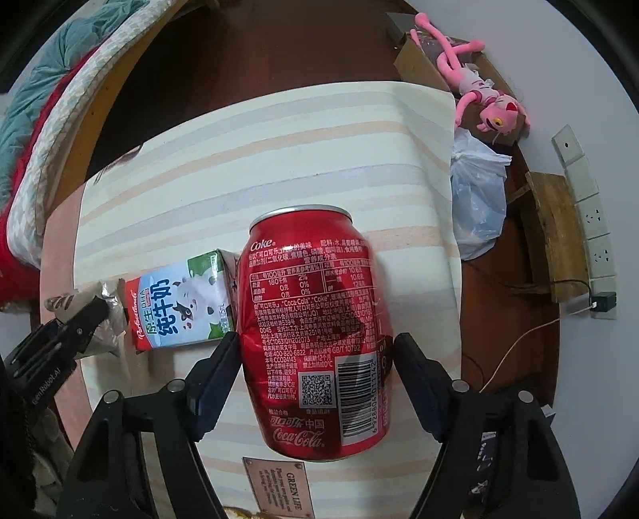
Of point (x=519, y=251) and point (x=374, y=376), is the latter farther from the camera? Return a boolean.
false
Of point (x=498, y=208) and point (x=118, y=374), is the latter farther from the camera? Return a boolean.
false
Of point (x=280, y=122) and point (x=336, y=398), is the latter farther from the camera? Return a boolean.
false
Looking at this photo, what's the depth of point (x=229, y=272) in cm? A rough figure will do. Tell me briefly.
Somewhere near 12 cm.
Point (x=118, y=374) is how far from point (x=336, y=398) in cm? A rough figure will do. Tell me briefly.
~15 cm
